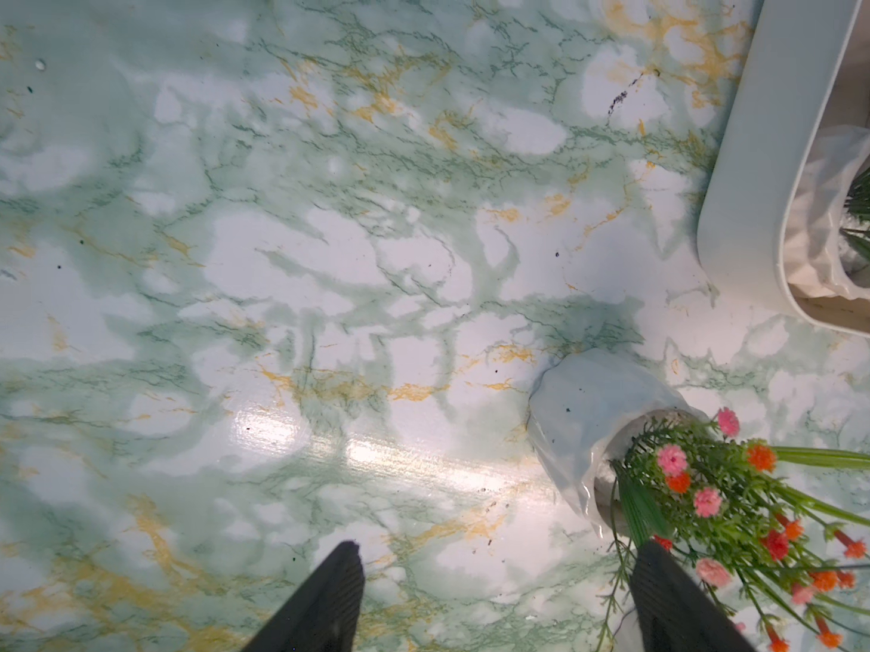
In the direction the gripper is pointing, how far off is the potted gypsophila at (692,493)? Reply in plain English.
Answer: Something like 48 mm.
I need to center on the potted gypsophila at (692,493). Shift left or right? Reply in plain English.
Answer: Should be right.
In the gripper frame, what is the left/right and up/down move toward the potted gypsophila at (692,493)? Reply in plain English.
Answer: You'd move 76 mm to the right and 30 mm down.
